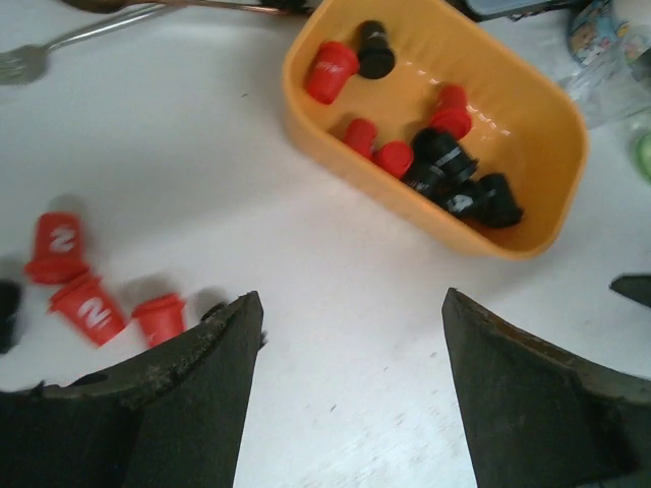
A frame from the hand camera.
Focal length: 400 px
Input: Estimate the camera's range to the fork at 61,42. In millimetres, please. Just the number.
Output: 296
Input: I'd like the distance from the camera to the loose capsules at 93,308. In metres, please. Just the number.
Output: 0.250
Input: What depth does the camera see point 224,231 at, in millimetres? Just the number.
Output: 306
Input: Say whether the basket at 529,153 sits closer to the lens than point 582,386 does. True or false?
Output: False.
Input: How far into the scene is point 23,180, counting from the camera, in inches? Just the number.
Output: 10.9
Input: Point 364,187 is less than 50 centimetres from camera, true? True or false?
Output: True.
